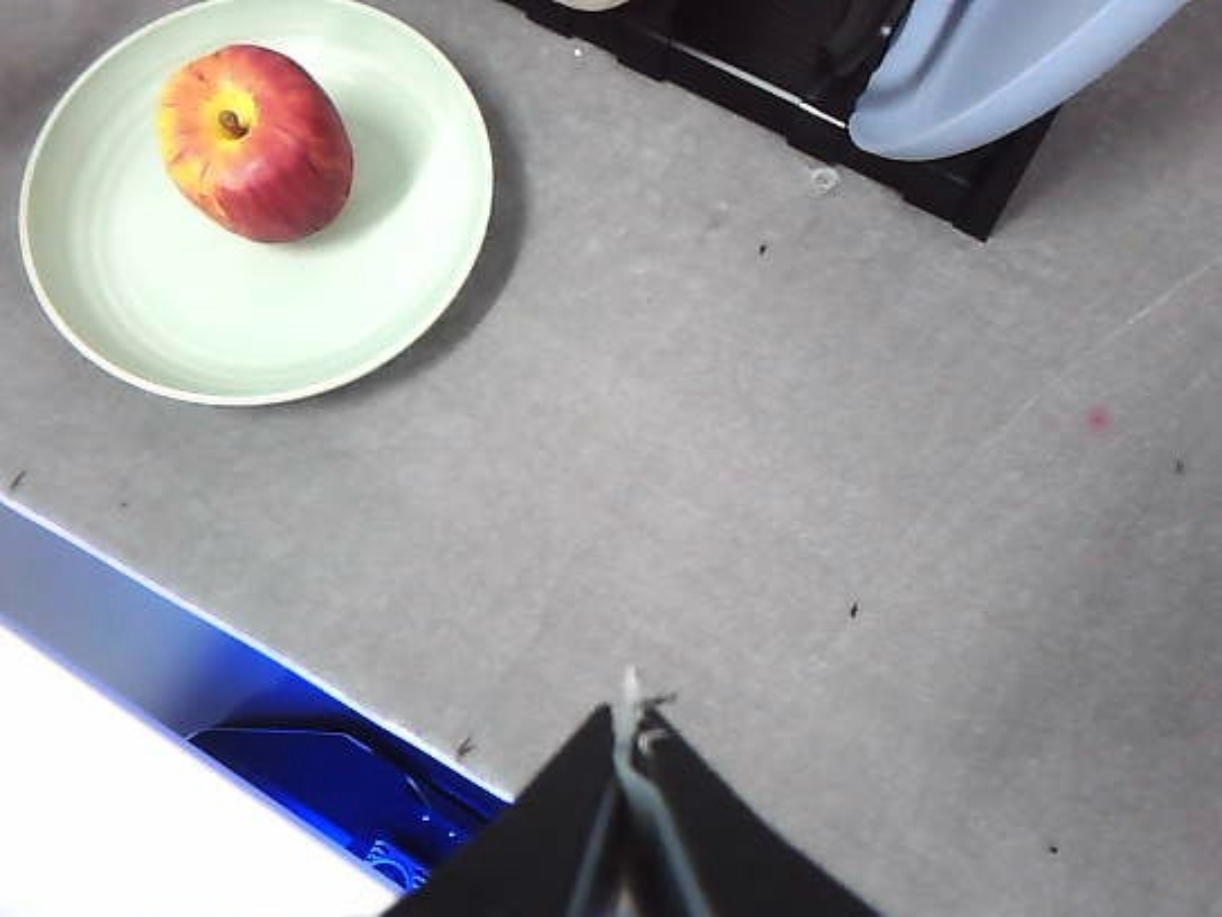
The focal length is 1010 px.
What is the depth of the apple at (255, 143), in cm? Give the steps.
Actual span ≈ 6.7 cm
Endpoints: (194, 205), (316, 83)
Span in pixels = √((316 - 194)² + (205 - 83)²) = 173 px
Distance = focal length · actual span / span in pixels = 1010 · 6.7 / 173 = 39.1 cm
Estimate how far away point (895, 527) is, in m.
0.414
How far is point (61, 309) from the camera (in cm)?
41.8
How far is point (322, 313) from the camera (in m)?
0.436
